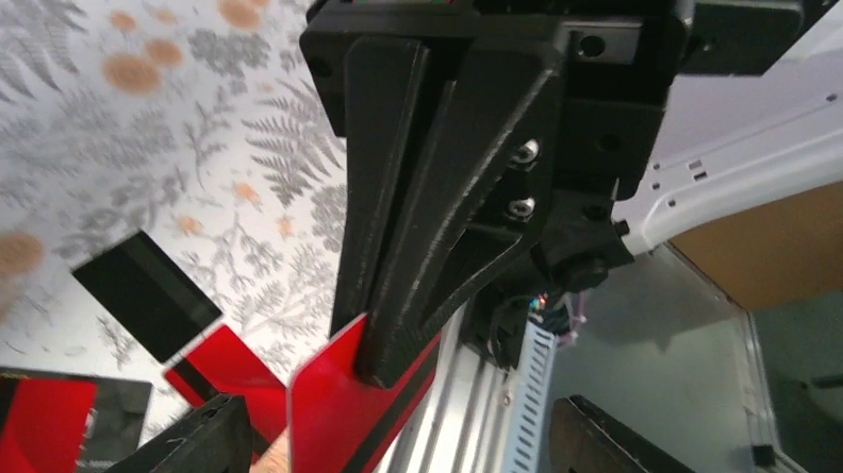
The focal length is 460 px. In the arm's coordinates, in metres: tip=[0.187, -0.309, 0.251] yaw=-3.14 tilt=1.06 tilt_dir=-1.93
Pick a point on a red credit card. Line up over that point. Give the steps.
Red credit card: pixel (17, 446)
Where the gripper would land: (370, 429)
Gap right in the picture ~ -0.091 m
Gap up in the picture ~ 0.013 m, ignoring height (the point only appears below the landing spot because of the viewpoint)
Picture right, in the arm's axes = (cos(yaw), sin(yaw)) = (cos(-3.14), sin(-3.14)) = (-1.000, -0.002)
Picture up, in the arm's axes = (-sin(yaw), cos(yaw)) = (0.002, -1.000)
Move = gap right * picture right + gap up * picture up = -0.091 * (-1.000, -0.002) + 0.013 * (0.002, -1.000) = (0.091, -0.013) m
Goal = tip + move = (0.187, -0.309) + (0.091, -0.013) = (0.278, -0.322) m
Length of the move = sqrt(0.091**2 + (-0.013)**2) = 0.092 m
Lined up before moving (within 0.02 m)? 0.092 >= 0.02, so no
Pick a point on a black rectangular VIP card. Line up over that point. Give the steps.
Black rectangular VIP card: pixel (117, 415)
Where the gripper would land: (370, 429)
Gap right in the picture ~ -0.049 m
Gap up in the picture ~ 0.034 m
Picture right, in the arm's axes = (cos(yaw), sin(yaw)) = (cos(-3.14), sin(-3.14)) = (-1.000, -0.002)
Picture up, in the arm's axes = (-sin(yaw), cos(yaw)) = (0.002, -1.000)
Move = gap right * picture right + gap up * picture up = -0.049 * (-1.000, -0.002) + 0.034 * (0.002, -1.000) = (0.049, -0.034) m
Goal = tip + move = (0.187, -0.309) + (0.049, -0.034) = (0.236, -0.343) m
Length of the move = sqrt(0.049**2 + (-0.034)**2) = 0.060 m
Lined up before moving (within 0.02 m)? 0.060 >= 0.02, so no
